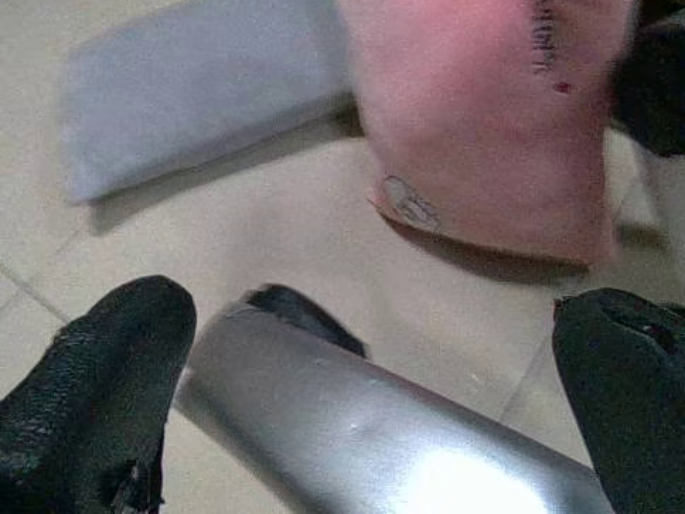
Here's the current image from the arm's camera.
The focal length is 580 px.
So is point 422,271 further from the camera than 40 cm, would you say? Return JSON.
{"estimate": true}

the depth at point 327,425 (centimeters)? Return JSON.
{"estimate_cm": 17.4}

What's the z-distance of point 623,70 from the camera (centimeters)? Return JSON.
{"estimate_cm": 46.1}

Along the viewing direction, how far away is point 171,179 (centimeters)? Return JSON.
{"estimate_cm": 81.0}

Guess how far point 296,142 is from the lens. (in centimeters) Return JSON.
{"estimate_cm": 81.6}

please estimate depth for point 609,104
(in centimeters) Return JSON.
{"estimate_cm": 48.5}

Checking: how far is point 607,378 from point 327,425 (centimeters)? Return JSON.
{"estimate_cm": 10.3}

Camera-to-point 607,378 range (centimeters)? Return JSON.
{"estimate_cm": 8.7}

